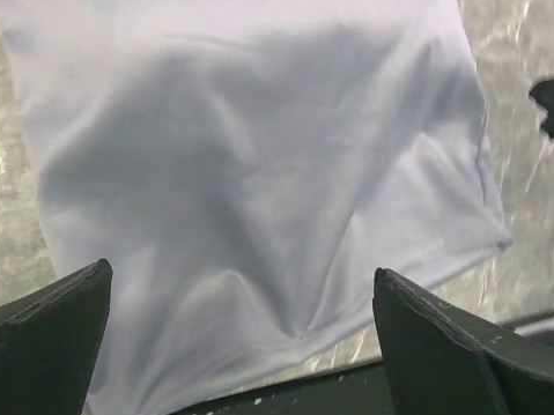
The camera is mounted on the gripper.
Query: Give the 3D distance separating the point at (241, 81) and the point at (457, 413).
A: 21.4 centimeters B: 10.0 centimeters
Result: A: 21.4 centimeters
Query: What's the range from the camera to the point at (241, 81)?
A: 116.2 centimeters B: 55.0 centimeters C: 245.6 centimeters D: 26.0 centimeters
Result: D: 26.0 centimeters
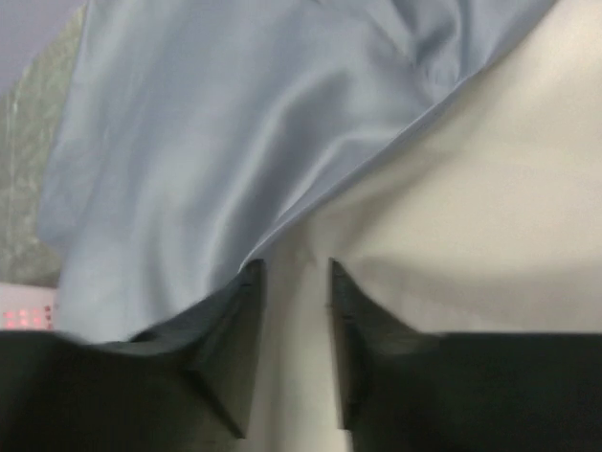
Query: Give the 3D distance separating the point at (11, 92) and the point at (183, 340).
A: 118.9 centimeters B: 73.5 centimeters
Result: B: 73.5 centimeters
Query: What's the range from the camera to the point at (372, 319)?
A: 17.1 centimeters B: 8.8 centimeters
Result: B: 8.8 centimeters
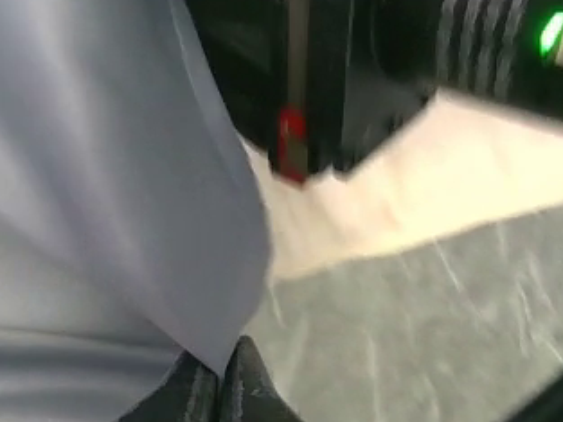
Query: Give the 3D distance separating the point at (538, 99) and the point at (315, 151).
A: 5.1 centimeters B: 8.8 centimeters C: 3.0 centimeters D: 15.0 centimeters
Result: A: 5.1 centimeters
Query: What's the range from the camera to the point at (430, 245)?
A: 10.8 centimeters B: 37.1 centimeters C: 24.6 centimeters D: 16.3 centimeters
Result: B: 37.1 centimeters
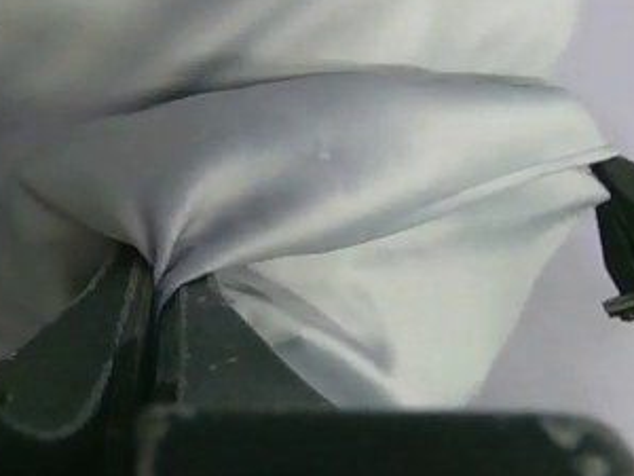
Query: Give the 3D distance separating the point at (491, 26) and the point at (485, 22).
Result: 0.5 centimeters
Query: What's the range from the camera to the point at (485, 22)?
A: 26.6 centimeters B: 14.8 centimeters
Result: A: 26.6 centimeters
